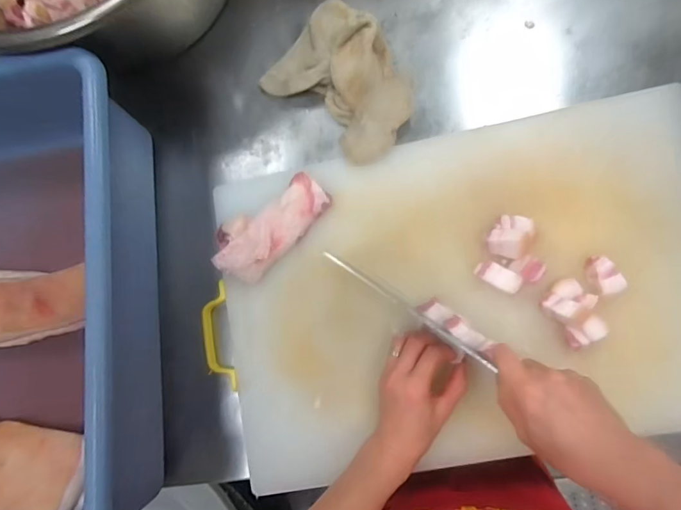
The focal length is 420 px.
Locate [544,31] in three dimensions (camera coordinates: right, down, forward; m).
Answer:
(0.250, -0.273, 0.496)

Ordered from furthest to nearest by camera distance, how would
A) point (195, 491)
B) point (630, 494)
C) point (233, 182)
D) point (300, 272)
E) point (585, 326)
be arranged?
point (195, 491)
point (233, 182)
point (300, 272)
point (585, 326)
point (630, 494)

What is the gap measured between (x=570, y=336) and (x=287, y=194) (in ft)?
1.093

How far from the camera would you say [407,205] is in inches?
18.44

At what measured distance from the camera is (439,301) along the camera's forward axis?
1.451 feet

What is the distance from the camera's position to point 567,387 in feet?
1.015

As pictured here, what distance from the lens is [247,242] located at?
47.3 cm

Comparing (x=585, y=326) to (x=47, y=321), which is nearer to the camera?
(x=585, y=326)

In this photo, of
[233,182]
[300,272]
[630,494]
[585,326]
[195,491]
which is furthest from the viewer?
[195,491]

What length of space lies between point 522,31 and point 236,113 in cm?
37.3

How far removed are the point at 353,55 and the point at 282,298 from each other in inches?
11.59

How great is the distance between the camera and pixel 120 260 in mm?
414

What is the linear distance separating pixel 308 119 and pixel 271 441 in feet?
1.250

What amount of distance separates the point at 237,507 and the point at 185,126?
66.7 cm

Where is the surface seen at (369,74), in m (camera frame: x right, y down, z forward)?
(0.034, -0.206, 0.477)

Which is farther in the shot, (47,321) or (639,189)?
(47,321)

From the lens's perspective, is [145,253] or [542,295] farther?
[145,253]

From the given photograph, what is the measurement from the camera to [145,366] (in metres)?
0.448

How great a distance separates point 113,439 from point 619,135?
0.575 m

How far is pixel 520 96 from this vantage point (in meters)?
0.491

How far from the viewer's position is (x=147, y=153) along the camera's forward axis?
0.540 metres

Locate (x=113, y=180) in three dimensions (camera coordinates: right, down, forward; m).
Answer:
(-0.220, -0.073, 0.427)

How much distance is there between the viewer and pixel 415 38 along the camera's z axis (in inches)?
20.46
